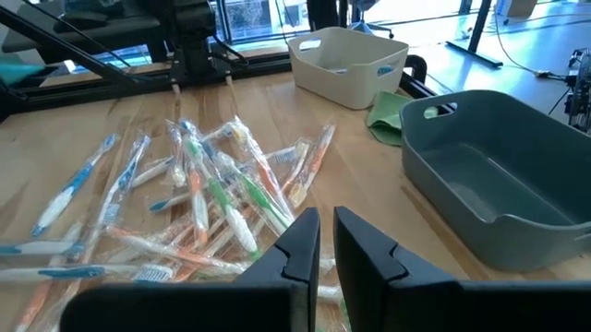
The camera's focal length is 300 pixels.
Query: From the viewpoint of this shot, is the surface at <252, 186> under 80 centimeters away?
A. Yes
B. No
Result: A. Yes
Query: What's the distance between the surface at <541, 15> and the surface at <17, 103>?
A. 152.8 centimeters
B. 519.9 centimeters
C. 958.8 centimeters
D. 281.9 centimeters
Result: B. 519.9 centimeters
Query: From this vantage point, how far off is the surface at <113, 101>?
A. 36.2 centimeters
B. 14.0 centimeters
C. 58.0 centimeters
D. 22.5 centimeters
Result: C. 58.0 centimeters
